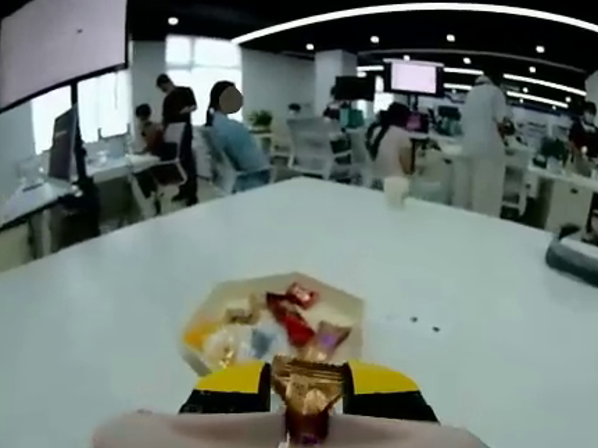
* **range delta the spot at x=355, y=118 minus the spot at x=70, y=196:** 3050 mm
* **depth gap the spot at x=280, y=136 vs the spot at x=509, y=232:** 2878 mm
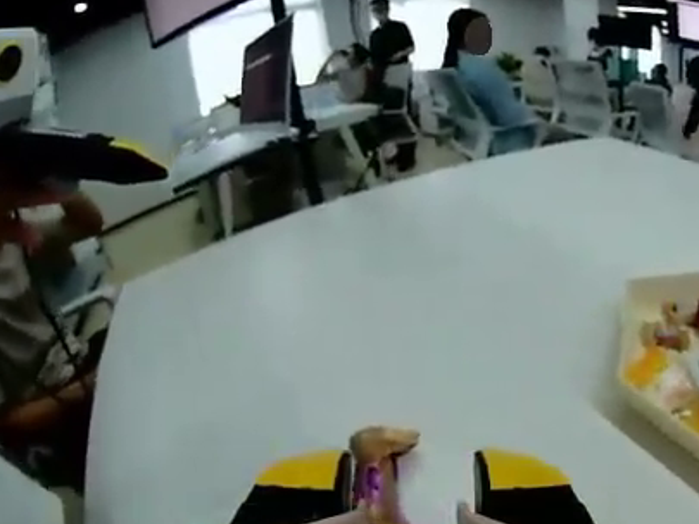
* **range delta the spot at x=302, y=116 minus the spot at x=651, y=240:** 477 mm
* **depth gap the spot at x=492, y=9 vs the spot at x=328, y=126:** 2278 mm
